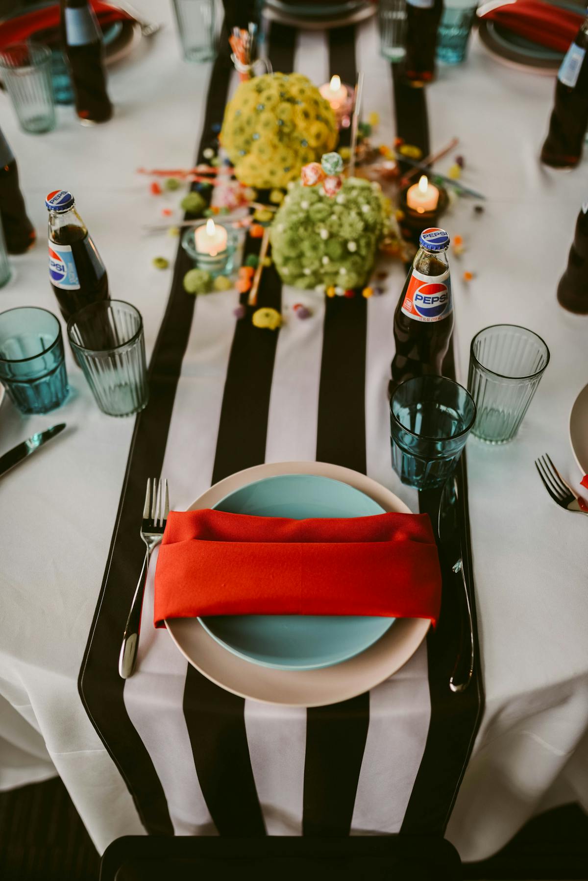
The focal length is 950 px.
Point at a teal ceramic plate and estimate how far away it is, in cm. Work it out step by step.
Position in the image: (296, 629)
Edge pixels: (293, 670), (302, 474)
Span in pixels = √((302 - 293)² + (670 - 474)²) = 196 px
Real span ≈ 17.8 cm
Distance from the camera = focal length × real span / span in pixels = 950 × 17.8 / 196 = 86.3 cm
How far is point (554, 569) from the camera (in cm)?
94.2
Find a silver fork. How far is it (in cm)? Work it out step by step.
Position in the image: (150, 539)
Edge pixels: (123, 678), (160, 477)
Span in pixels = √((160 - 123)² + (678 - 477)²) = 204 px
Real span ≈ 20.6 cm
Distance from the camera = focal length × real span / span in pixels = 950 × 20.6 / 204 = 95.9 cm
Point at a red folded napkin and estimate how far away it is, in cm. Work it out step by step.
Position in the image: (297, 565)
Edge pixels: (157, 565), (437, 567)
Span in pixels = √((437 - 157)² + (567 - 565)²) = 280 px
Real span ≈ 25.6 cm
Distance from the camera = focal length × real span / span in pixels = 950 × 25.6 / 280 = 86.9 cm
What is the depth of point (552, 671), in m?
0.873
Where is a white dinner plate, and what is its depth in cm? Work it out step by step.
Position in the image: (308, 678)
Edge pixels: (293, 705), (311, 462)
Span in pixels = √((311 - 293)² + (705 - 462)²) = 244 px
Real span ≈ 21.8 cm
Distance from the camera = focal length × real span / span in pixels = 950 × 21.8 / 244 = 84.9 cm
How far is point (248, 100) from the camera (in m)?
1.264
